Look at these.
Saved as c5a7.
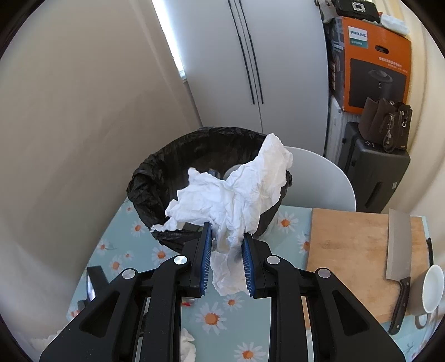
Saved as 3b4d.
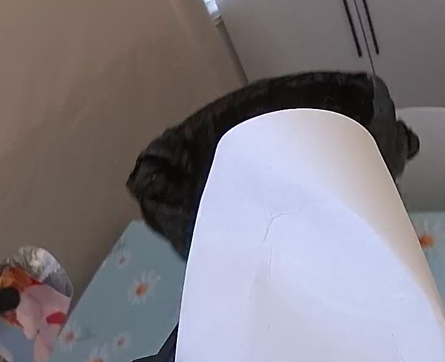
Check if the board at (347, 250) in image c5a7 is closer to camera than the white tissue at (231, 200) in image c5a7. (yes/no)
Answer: No
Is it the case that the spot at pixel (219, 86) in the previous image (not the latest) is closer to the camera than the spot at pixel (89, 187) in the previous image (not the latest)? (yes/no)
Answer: No
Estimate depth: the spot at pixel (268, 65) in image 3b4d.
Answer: Around 54 inches
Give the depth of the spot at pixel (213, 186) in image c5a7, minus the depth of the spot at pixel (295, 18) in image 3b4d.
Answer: -42 inches
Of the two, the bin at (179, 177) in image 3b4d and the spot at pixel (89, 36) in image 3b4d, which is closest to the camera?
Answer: The bin at (179, 177) in image 3b4d
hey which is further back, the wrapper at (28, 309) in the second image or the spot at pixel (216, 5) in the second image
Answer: The spot at pixel (216, 5) in the second image
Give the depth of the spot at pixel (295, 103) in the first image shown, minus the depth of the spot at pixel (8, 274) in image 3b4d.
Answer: 29 inches
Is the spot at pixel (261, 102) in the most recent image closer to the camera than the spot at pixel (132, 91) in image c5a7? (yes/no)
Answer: Yes
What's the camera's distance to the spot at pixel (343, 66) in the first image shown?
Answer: Around 20 inches
